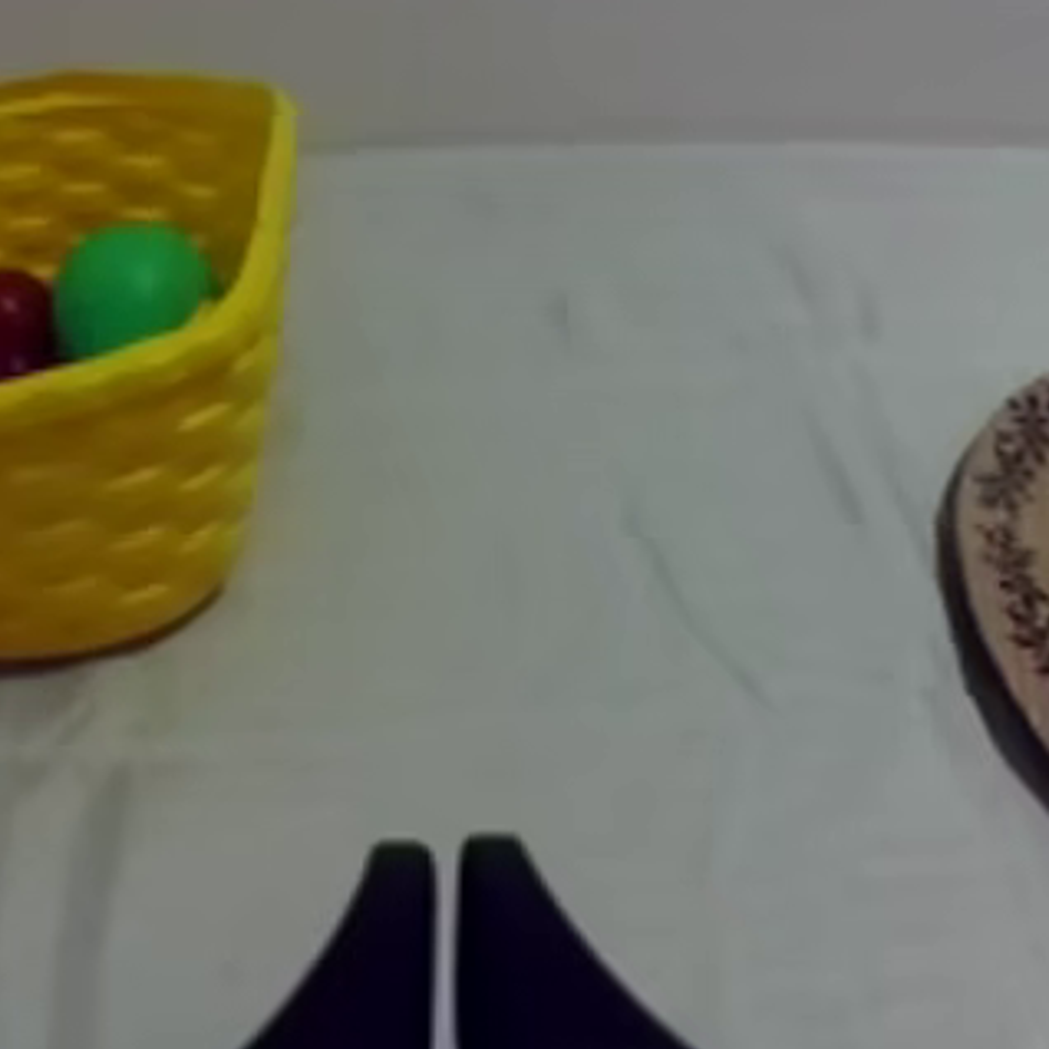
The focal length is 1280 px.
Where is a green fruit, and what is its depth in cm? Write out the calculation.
Position in the image: (133, 285)
Opposite edges: (58, 306), (202, 258)
Size in pixels = √((202 − 58)² + (306 − 258)²) = 152 px
Real size ≈ 5.6 cm
Depth = focal length × real size ÷ size in pixels = 1280 × 5.6 ÷ 152 = 47.2 cm
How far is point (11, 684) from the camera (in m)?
0.396
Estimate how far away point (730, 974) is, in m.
0.295
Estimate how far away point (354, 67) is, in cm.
63.1
